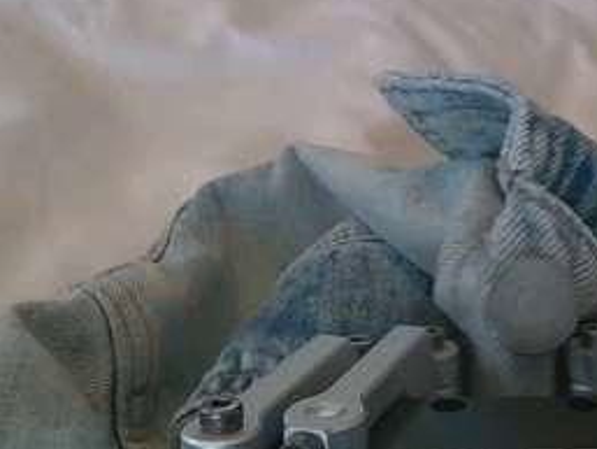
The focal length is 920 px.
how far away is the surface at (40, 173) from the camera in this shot Relative to the camera, the surface at (40, 173) sits at a depth of 0.347 m.
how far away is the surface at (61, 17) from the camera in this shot Relative to the camera, the surface at (61, 17) sits at a depth of 0.433 m.
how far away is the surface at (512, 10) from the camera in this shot Relative to the camera, the surface at (512, 10) sits at a depth of 0.597 m.
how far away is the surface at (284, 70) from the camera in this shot Relative to the camera, the surface at (284, 70) sits at a depth of 0.448 m.
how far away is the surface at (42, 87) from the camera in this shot Relative to the camera, the surface at (42, 87) sits at a depth of 0.389 m.
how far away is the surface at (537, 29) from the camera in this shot Relative to the camera, the surface at (537, 29) sits at a depth of 0.568 m.
